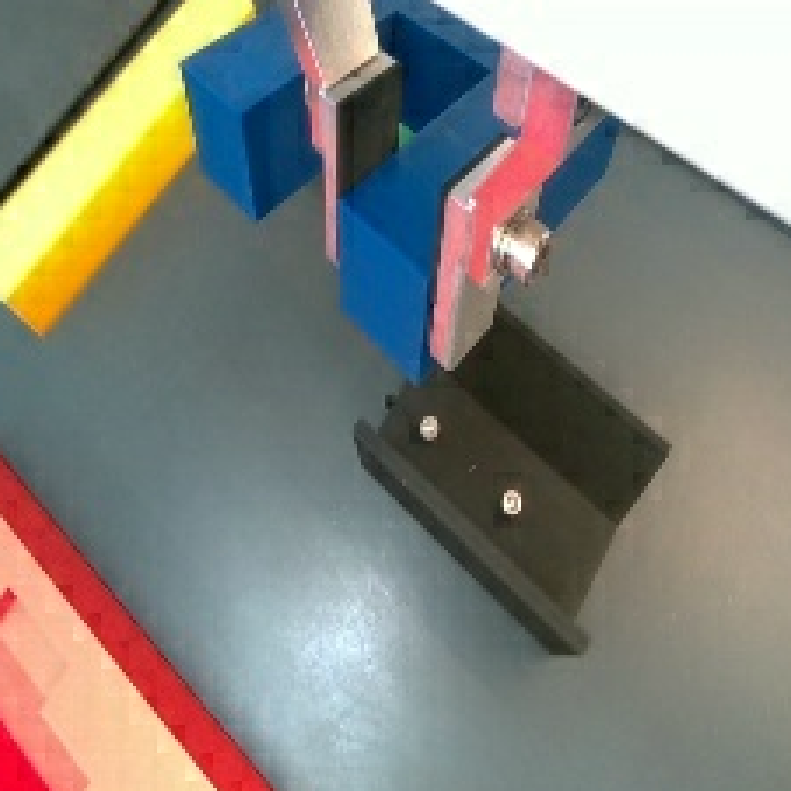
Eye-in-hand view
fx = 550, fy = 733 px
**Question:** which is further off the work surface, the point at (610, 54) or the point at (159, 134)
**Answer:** the point at (610, 54)

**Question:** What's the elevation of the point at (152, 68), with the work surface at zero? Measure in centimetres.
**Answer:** 3.8 centimetres

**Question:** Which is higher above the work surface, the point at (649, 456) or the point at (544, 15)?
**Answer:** the point at (544, 15)

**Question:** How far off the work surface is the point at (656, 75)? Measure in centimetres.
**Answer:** 23.4 centimetres

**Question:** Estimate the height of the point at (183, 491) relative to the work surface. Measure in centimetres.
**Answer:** 0.0 centimetres

